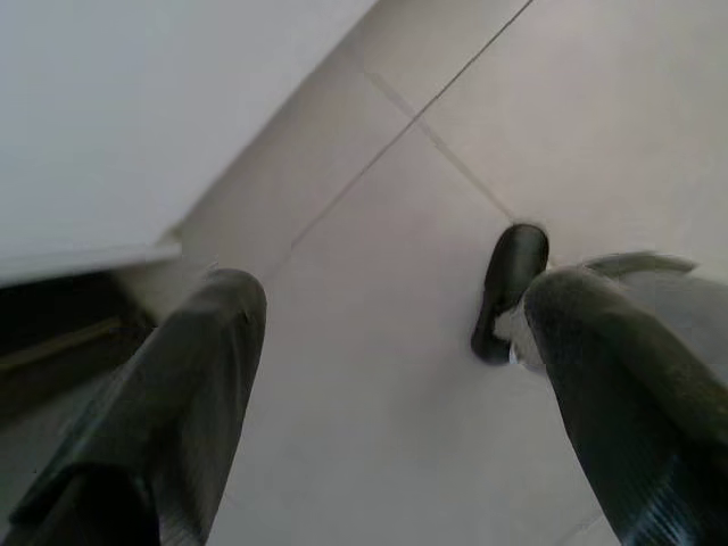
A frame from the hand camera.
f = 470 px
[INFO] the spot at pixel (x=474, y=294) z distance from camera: 24.0 inches
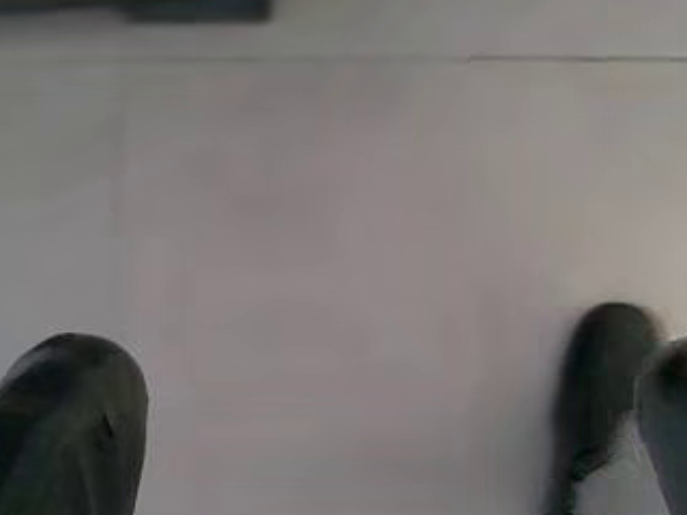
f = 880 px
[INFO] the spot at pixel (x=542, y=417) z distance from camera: 23.6 inches
